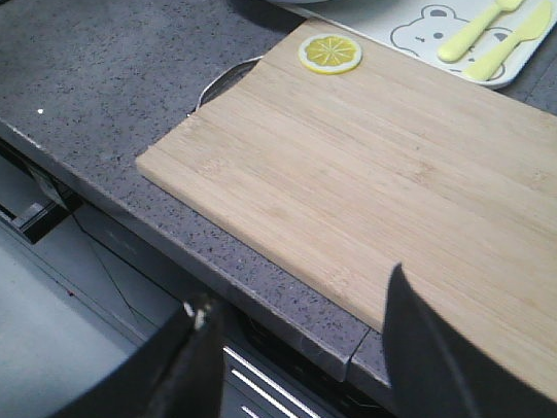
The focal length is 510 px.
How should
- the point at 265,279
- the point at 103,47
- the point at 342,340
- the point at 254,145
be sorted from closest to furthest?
1. the point at 342,340
2. the point at 265,279
3. the point at 254,145
4. the point at 103,47

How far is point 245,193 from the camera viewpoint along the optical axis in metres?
0.371

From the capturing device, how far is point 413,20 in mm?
509

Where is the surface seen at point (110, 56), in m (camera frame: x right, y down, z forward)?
(-0.162, -0.148, 0.492)

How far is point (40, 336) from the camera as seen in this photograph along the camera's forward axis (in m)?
1.192

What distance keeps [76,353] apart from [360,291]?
3.338 ft

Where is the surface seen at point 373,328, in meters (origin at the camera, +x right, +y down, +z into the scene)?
(0.060, 0.076, 0.323)

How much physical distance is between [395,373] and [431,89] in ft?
1.229

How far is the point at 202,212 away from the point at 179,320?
28.0cm

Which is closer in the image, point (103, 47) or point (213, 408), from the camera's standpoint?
point (213, 408)

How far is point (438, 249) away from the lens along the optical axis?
0.338 m

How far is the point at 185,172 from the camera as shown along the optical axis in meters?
0.384

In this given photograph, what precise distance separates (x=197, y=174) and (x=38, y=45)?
0.826ft

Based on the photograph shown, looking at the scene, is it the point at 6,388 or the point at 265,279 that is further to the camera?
the point at 6,388

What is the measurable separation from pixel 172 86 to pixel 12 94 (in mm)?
143

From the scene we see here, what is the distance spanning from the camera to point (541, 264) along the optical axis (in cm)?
33.0

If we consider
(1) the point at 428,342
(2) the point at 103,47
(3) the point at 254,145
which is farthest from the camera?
(2) the point at 103,47

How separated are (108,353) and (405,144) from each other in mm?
979

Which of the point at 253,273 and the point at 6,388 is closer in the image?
the point at 253,273

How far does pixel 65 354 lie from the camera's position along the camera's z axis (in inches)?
45.91

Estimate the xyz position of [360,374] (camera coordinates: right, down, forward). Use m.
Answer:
(0.051, 0.102, 0.317)

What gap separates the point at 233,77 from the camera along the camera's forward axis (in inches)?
18.22

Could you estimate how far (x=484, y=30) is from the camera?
49.1 cm
